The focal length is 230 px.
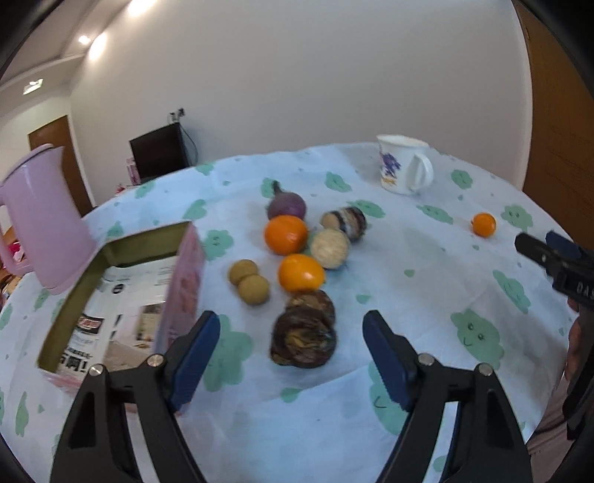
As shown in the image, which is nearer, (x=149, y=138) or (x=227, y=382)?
(x=227, y=382)

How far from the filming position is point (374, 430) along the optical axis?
100 mm

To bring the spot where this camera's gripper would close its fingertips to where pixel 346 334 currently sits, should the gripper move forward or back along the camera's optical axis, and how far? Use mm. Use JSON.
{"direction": "forward", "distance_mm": 30}

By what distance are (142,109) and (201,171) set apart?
6.697ft

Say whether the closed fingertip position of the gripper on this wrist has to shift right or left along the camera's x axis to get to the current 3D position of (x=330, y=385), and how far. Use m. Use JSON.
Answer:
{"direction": "right", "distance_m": 0.026}

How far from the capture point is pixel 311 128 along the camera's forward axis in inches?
47.60

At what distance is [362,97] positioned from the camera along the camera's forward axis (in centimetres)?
99.3

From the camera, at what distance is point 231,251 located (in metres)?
0.262

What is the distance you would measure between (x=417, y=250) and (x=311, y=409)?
0.202 meters

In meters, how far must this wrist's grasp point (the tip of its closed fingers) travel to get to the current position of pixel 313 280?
0.061

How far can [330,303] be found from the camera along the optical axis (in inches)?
6.48

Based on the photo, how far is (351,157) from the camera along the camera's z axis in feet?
1.409

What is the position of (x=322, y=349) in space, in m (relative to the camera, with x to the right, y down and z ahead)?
(0.019, 0.057, 0.127)

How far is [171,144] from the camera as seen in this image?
4.782 ft

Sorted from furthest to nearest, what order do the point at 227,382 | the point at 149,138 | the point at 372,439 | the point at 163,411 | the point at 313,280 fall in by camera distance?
the point at 149,138 → the point at 313,280 → the point at 227,382 → the point at 372,439 → the point at 163,411

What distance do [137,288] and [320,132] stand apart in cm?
129.9

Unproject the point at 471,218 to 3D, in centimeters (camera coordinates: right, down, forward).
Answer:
(29.3, -5.8, 28.0)

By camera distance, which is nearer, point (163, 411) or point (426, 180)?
point (163, 411)

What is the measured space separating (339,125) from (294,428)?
1367 mm

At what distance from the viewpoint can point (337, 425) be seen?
0.106m

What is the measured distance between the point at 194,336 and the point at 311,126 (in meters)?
1.382

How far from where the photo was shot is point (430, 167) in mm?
301

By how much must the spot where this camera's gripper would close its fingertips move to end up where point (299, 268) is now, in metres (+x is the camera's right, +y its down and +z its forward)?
(0.007, -0.023, 0.057)

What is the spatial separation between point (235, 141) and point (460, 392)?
65.92 inches

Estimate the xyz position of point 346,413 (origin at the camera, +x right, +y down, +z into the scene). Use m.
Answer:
(0.034, 0.098, 0.112)

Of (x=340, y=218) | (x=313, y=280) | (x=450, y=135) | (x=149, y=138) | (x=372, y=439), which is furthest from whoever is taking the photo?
(x=149, y=138)
